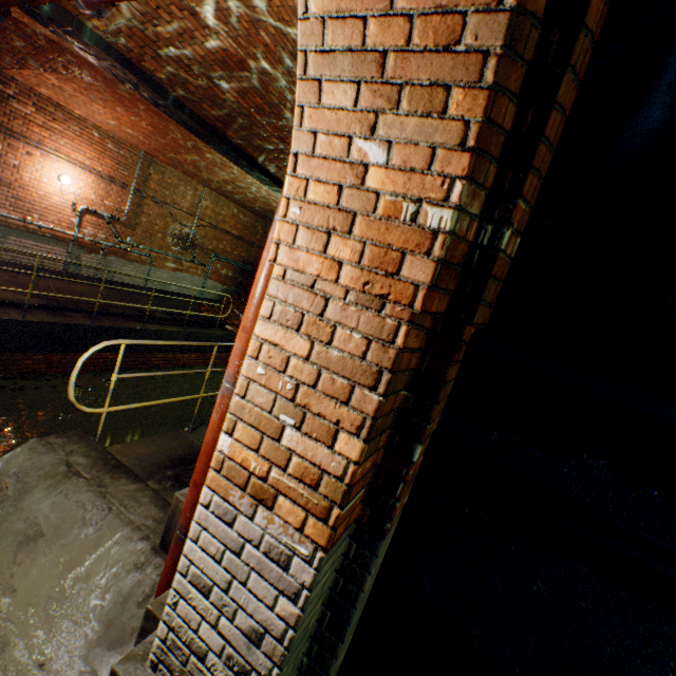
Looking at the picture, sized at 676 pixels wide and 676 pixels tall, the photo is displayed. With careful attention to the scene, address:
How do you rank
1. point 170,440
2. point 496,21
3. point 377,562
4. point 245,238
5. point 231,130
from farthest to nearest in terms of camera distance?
point 245,238 > point 231,130 > point 170,440 > point 377,562 > point 496,21

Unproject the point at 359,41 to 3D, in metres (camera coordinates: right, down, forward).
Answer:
(0.07, -0.95, 1.08)

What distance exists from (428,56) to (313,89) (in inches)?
16.6

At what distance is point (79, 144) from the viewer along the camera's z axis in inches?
323

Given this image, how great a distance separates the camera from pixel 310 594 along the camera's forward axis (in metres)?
1.34

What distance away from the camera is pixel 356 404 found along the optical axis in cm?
129

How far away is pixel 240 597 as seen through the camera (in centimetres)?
148

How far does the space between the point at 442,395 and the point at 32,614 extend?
279 centimetres

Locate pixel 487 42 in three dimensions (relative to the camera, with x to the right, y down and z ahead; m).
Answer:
(0.41, -0.81, 0.92)

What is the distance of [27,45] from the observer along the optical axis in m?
5.71

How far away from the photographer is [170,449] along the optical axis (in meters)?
4.14

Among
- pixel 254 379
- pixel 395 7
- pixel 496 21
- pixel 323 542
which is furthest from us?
pixel 254 379

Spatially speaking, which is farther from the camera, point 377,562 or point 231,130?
point 231,130

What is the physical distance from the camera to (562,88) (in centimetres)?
111

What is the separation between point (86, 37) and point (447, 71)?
5.22m

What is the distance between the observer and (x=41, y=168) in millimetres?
7766

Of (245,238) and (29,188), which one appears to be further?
(245,238)

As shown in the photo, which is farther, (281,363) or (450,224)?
(281,363)

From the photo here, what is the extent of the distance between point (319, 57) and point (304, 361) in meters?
1.09

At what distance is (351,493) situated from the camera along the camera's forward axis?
4.35ft

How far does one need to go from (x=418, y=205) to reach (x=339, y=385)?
708mm

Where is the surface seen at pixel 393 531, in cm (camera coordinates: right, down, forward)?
(30, 105, 183)

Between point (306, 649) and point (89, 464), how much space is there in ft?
8.33
